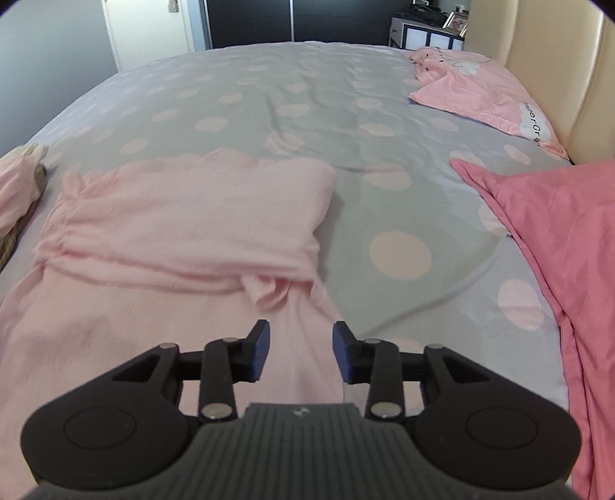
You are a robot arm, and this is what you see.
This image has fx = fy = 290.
So how far away from us is the grey bedspread located at (269, 96) in this picture? -> 59.5 cm.
How far from the camera would you say the point at (345, 67) is? -> 76.3 cm.
I want to know how far the grey bedspread located at (269, 96) is from the point at (330, 191). -> 43.4 cm.
Give the depth of the point at (317, 395) relative to the camera. -> 22.0 cm.
Determine the distance from the point at (105, 267) to the point at (345, 67). -> 86.5 cm.
What distance separates the point at (330, 191) from the camera? -> 30.7 cm.
For the point at (138, 48) and the point at (336, 272), whose distance to the camera is larger? -> The point at (138, 48).
